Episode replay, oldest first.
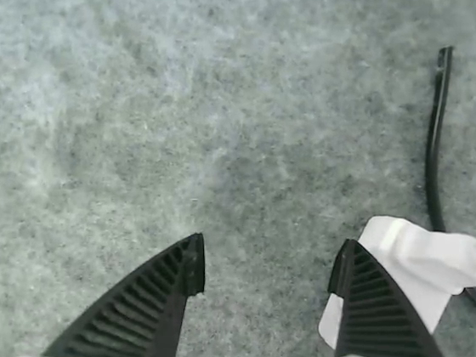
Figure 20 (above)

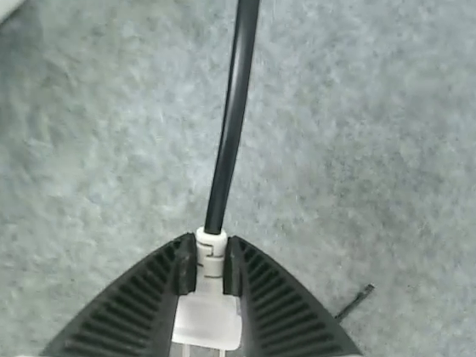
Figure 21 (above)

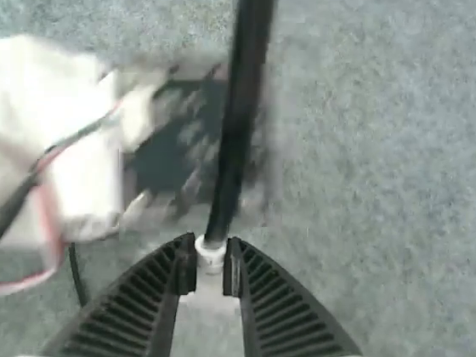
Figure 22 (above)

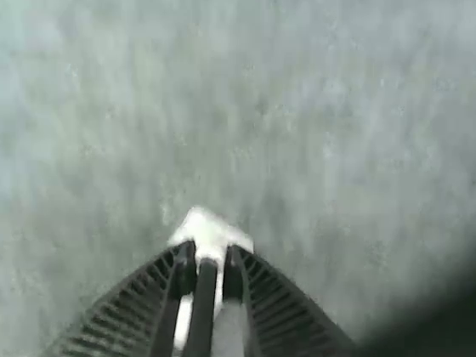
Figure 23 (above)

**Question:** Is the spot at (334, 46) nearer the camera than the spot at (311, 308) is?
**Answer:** No

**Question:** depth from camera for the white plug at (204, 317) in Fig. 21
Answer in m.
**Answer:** 0.137 m

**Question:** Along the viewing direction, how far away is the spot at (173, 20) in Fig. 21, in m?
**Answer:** 0.227 m

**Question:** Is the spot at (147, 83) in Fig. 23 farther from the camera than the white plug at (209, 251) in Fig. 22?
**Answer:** Yes

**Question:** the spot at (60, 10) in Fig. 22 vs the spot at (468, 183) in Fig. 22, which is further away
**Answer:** The spot at (468, 183) in Fig. 22

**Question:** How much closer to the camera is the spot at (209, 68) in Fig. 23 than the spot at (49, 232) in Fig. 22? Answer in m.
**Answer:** 0.041 m

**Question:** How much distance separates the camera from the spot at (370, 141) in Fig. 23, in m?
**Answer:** 0.172 m

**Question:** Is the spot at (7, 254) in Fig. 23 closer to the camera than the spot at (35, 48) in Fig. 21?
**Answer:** Yes

